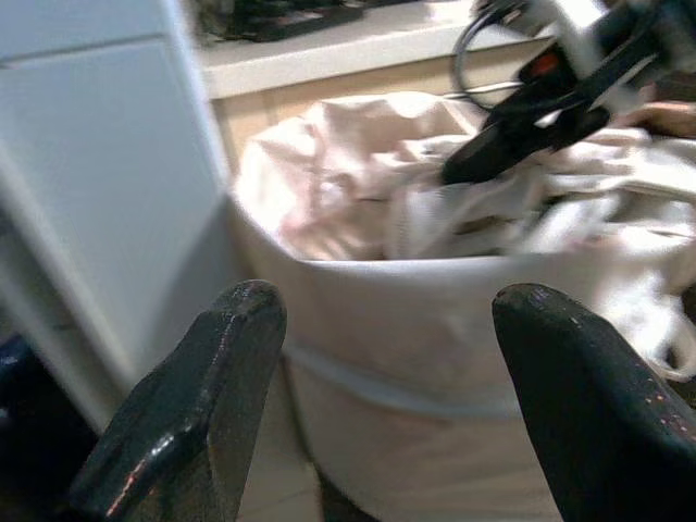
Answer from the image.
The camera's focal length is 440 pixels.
Depth comparison between the point at column 385, row 62 and the point at column 58, row 210: which is farther?
The point at column 385, row 62
The point at column 175, row 61 closer than 0.14 metres to the lens?
No
please estimate depth for the point at column 237, row 432
Answer in m. Roughly is fine.
0.07 metres
